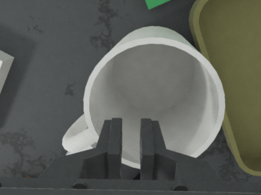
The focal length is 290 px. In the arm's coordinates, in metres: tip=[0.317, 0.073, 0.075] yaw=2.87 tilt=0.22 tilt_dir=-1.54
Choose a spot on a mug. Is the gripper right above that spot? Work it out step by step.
Mug: pixel (152, 94)
Spot straight below the gripper: (140, 83)
Gap right in the picture ≈ 0.011 m
Gap up in the picture ≈ -0.009 m
Picture right, in the arm's axes = (cos(yaw), sin(yaw)) = (cos(2.87), sin(2.87)) = (-0.963, 0.268)
Picture up, in the arm's axes = (-sin(yaw), cos(yaw)) = (-0.268, -0.963)
Move = gap right * picture right + gap up * picture up = 0.011 * (-0.963, 0.268) + (-0.009) * (-0.268, -0.963) = (-0.008, 0.012) m
Goal = tip + move = (0.317, 0.073) + (-0.008, 0.012) = (0.309, 0.085) m
Distance to move = sqrt((-0.008)^2 + 0.012^2) = 0.014 m
Lined up (within 0.02 m)? 0.014 < 0.02, so yes
